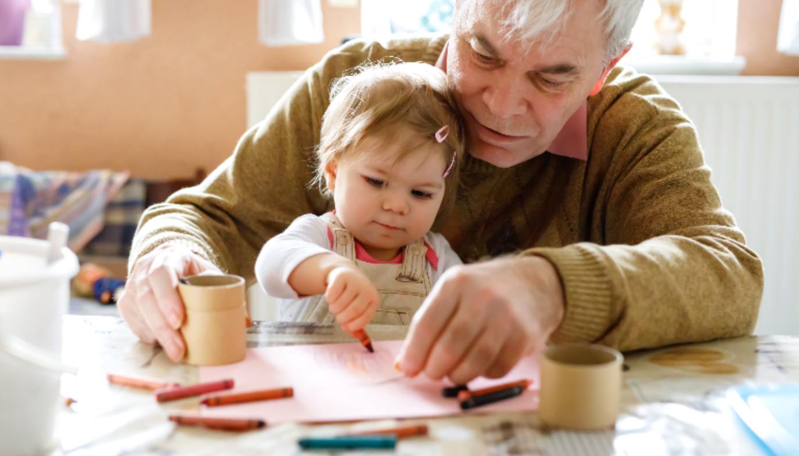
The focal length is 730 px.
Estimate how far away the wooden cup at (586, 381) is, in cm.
68.4
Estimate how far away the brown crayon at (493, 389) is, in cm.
74.9
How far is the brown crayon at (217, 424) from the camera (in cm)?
67.7
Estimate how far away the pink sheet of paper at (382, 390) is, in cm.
78.8
